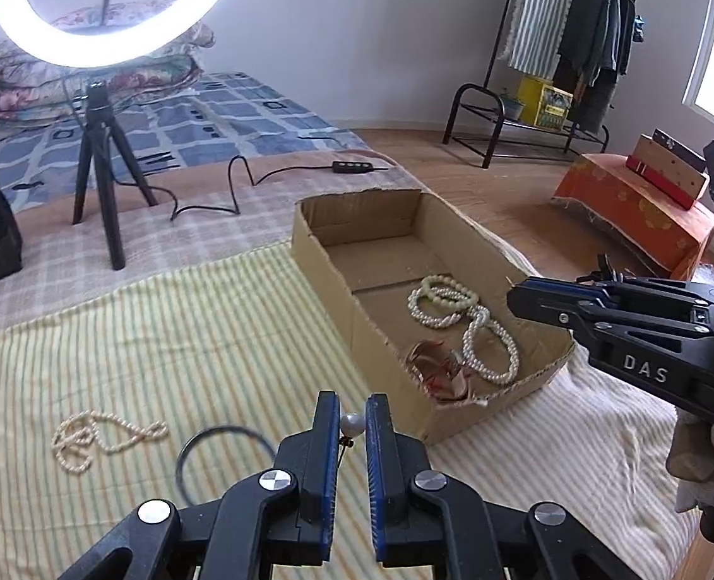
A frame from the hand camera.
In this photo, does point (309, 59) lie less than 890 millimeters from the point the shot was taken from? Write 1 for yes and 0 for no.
0
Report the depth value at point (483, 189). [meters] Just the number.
1.566
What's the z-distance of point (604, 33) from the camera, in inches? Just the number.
58.4
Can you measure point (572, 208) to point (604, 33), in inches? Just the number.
44.7
